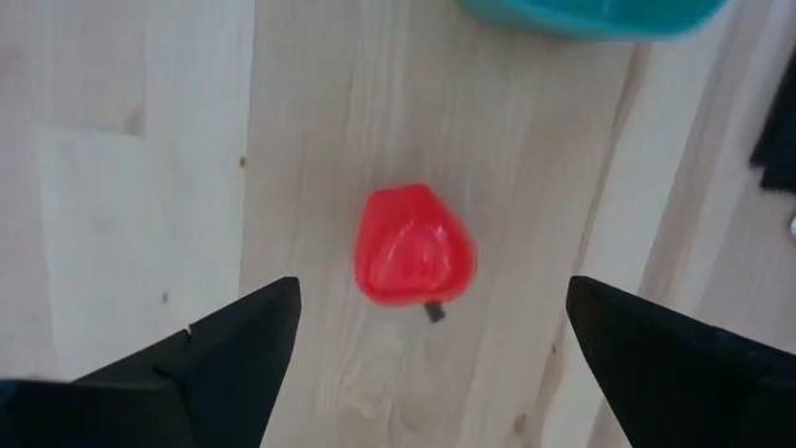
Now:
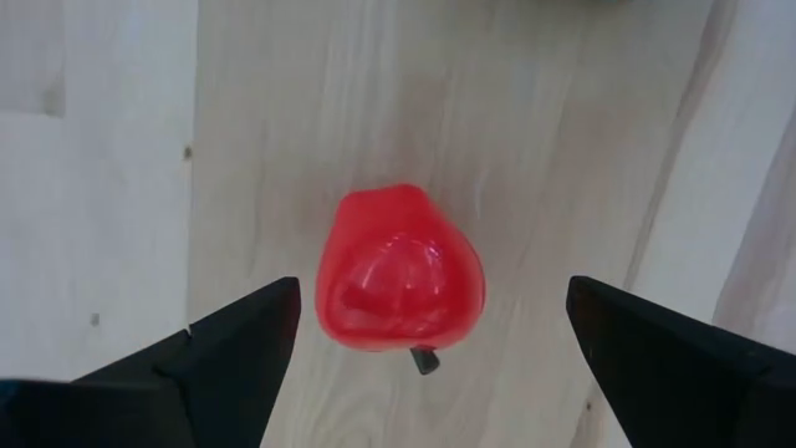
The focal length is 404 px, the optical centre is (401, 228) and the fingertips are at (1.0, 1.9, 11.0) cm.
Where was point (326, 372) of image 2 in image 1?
[352, 329]
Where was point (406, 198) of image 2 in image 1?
[418, 194]
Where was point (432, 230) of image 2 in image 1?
[439, 217]
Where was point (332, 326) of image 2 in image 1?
[368, 288]
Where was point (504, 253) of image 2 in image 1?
[488, 235]
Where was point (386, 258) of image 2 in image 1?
[405, 238]
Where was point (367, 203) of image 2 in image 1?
[389, 199]
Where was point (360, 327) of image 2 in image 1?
[388, 289]
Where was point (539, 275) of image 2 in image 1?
[514, 252]
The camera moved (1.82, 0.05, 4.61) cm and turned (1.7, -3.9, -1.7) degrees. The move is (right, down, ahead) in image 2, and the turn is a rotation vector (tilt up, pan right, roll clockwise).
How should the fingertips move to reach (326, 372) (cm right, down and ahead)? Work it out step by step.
Match in image 1: (352, 329)
Lens distortion: small
Without the rotation = (352, 329) rotated by (-1.7, 3.9, 1.7) degrees = (376, 340)
Disparity in x = 376 - 326 = 50 px
Pixels from centre = 376 - 401 = -25 px
Depth = (focal length * move right - pixels from centre * move ahead) / disparity = (404 * 1.82 - (-25) * 4.61) / 50 = (735.28 - (-115.25)) / 50 = 850.53 / 50 = 17.0 cm
Right of the camera = (x - centre x) * depth / focal length = (326 - 401) * 17.0 / 404 = -3.2 cm
Down from the camera = (y - centre y) * depth / focal length = (372 - 228) * 17.0 / 404 = 6.1 cm
Offset = (right, down, depth) - fingertips = (-3.2, 6.1, 17.0) - (1.0, 1.9, 11.0) = (-4.2, 4.2, 6.0) cm
Would closing now pinch that exact spot? no
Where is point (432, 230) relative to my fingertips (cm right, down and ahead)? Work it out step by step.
Match in image 1: (439, 217)
Lens distortion: small
Without the rotation = (439, 217) rotated by (-1.7, 3.9, 1.7) degrees = (467, 231)
Disparity in x = 467 - 432 = 35 px
Pixels from centre = 467 - 401 = 66 px
Depth = (focal length * move right - pixels from centre * move ahead) / disparity = (404 * 1.82 - 66 * 4.61) / 35 = (735.28 - 304.26) / 35 = 431.02 / 35 = 12.3 cm
Right of the camera = (x - centre x) * depth / focal length = (432 - 401) * 12.3 / 404 = 0.9 cm
Down from the camera = (y - centre y) * depth / focal length = (230 - 228) * 12.3 / 404 = 0.1 cm
Offset = (right, down, depth) - fingertips = (0.9, 0.1, 12.3) - (1.0, 1.9, 11.0) = (-0.1, -1.8, 1.3) cm
Would closing now pinch that exact spot? no
